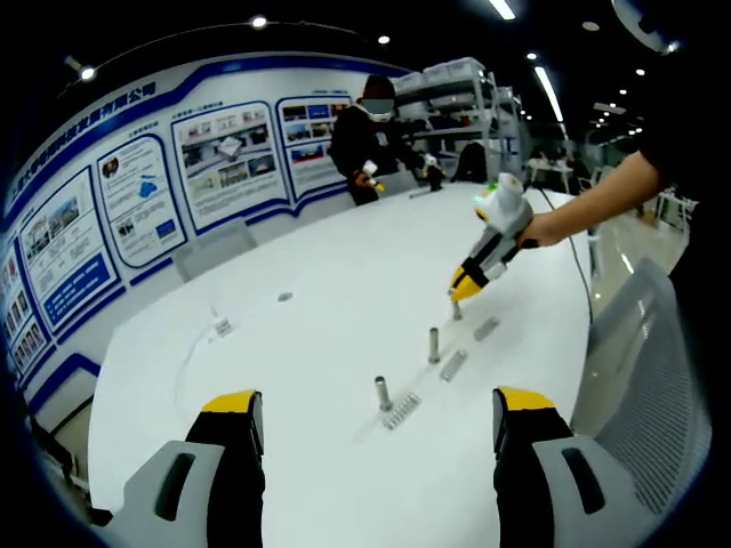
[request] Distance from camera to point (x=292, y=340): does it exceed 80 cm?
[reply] no
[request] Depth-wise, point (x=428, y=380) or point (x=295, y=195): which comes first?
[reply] point (x=428, y=380)
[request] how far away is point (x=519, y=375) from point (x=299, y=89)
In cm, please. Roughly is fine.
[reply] 278
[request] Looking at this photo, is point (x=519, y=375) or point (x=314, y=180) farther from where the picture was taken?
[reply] point (x=314, y=180)
